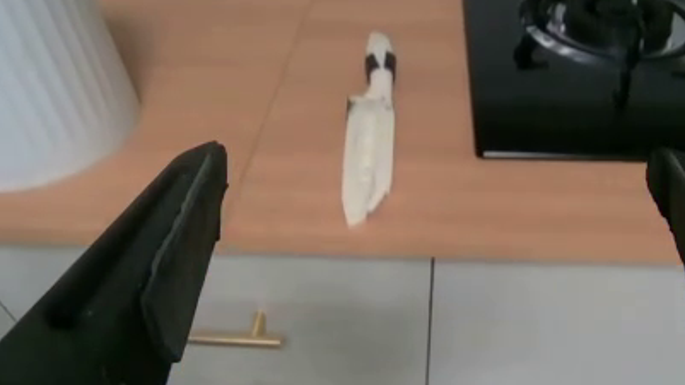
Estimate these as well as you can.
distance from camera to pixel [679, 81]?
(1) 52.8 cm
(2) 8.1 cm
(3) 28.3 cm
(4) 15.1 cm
1
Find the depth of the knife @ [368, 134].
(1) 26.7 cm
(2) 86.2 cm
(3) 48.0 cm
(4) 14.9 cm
3
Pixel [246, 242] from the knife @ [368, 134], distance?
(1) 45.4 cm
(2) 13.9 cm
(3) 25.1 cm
2
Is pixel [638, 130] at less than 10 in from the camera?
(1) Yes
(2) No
2
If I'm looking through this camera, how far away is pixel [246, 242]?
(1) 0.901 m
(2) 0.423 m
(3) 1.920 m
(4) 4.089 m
2
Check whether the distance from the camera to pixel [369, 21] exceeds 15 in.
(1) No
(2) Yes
2
